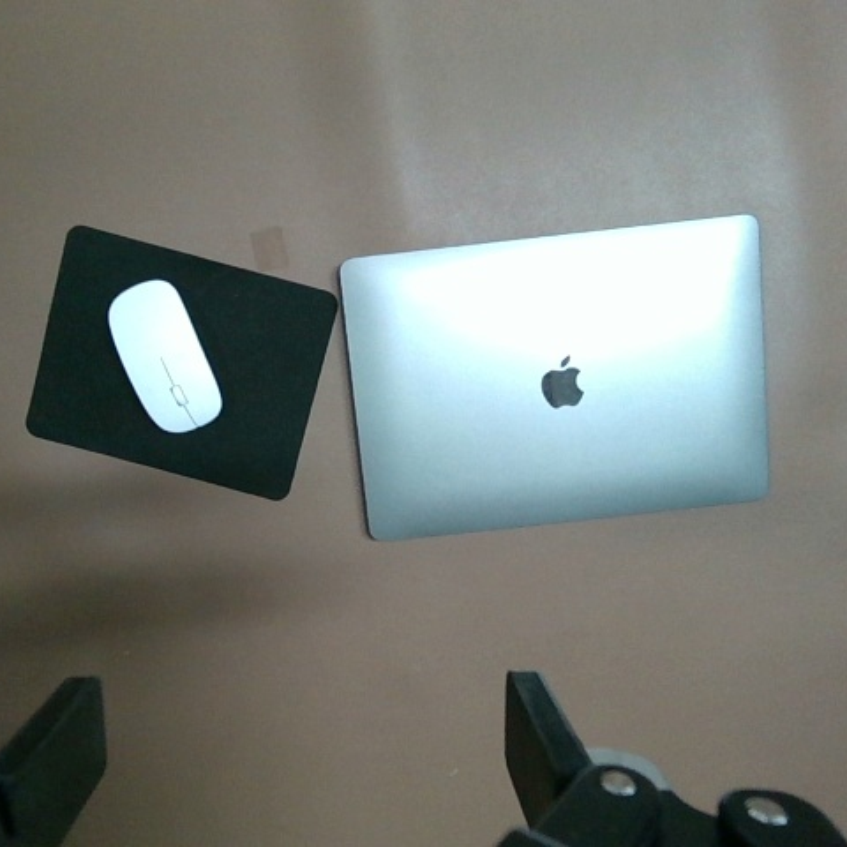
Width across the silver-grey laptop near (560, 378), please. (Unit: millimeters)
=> 210mm.
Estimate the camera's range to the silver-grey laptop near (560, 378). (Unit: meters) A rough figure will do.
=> 0.50m.
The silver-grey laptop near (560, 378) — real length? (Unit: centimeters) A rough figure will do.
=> 30cm.
